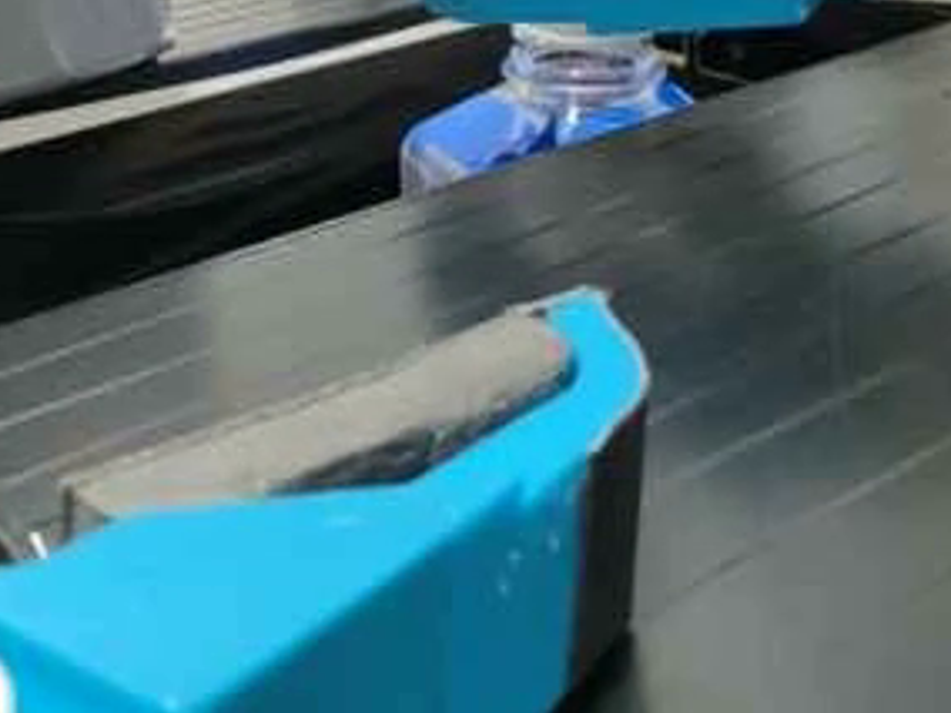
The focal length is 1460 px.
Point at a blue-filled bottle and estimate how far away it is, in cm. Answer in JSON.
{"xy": [570, 88], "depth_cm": 35.0}
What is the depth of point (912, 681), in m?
0.15
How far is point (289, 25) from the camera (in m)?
0.43
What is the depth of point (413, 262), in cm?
26.0
